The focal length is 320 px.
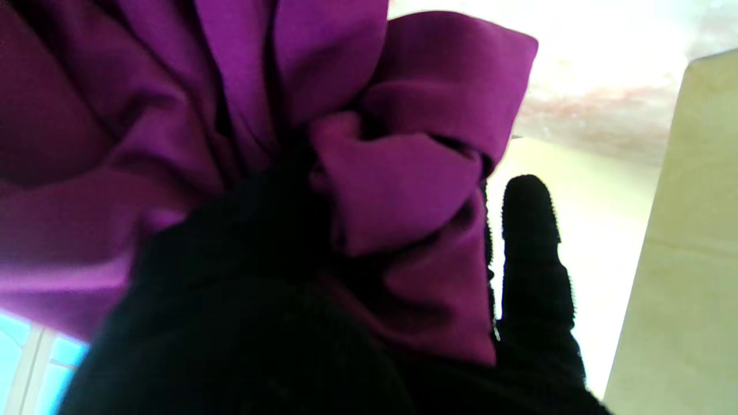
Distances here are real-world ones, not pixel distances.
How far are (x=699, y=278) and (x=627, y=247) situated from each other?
1.031 feet

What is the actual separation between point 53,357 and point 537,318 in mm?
924

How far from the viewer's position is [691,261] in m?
0.157

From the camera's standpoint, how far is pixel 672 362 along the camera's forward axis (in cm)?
15.1

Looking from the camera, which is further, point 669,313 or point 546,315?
point 669,313

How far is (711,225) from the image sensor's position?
153mm

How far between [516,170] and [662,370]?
1.156 feet

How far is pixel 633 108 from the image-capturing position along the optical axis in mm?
264

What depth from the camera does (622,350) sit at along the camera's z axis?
0.179 metres

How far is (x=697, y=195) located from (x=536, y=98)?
18.3cm

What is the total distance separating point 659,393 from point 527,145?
0.364m

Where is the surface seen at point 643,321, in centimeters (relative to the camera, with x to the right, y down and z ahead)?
(15.0, 6.6, 17.1)

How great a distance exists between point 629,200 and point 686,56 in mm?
284

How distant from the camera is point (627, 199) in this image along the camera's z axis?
408 millimetres

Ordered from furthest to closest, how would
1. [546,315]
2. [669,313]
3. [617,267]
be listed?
[617,267]
[669,313]
[546,315]

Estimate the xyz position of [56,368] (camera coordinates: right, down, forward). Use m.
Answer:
(-0.646, 0.339, 0.632)

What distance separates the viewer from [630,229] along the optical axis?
0.409m

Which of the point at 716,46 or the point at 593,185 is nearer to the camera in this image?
the point at 716,46

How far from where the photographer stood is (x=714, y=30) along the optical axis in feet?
0.506

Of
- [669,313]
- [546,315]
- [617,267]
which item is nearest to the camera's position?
[546,315]

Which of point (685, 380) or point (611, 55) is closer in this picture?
point (685, 380)

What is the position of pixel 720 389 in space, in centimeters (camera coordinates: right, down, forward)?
(14.8, 8.0, 13.0)

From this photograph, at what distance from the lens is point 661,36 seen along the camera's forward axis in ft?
0.564
